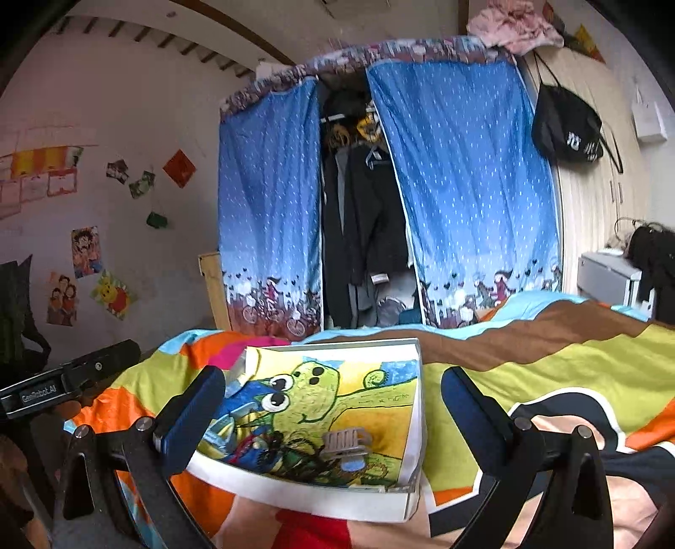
### closest to cam between the spot at pixel 193,102 and the spot at pixel 130,202? Reply in plain English.
Of the spot at pixel 130,202 and the spot at pixel 193,102, the one nearer the lens is the spot at pixel 130,202.

### Give me the range from the camera to the spot at pixel 425,105. Reply in plain English.
The picture puts the spot at pixel 425,105 at a depth of 0.80 metres.

### Let me know the depth of the spot at pixel 200,139. Reply in plain English.
The depth of the spot at pixel 200,139 is 2.24 metres.

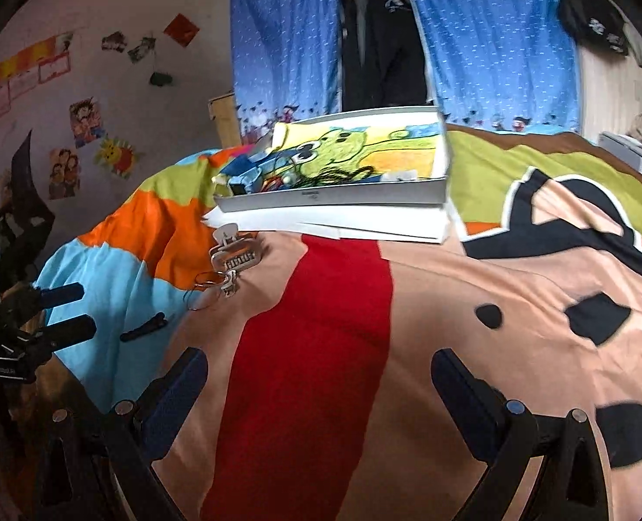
### closest to cam between the spot at pixel 116,342 and the spot at pixel 111,271? Reply in plain English.
Of the spot at pixel 111,271 and the spot at pixel 116,342, the one nearer the lens is the spot at pixel 116,342.

### Give me the range from the camera to the spot at pixel 254,59. Reply in plain English.
The picture puts the spot at pixel 254,59 at a depth of 1.06 metres.

### Let me know the depth of the spot at pixel 137,173. Reply in plain English.
The depth of the spot at pixel 137,173 is 1.73 metres.

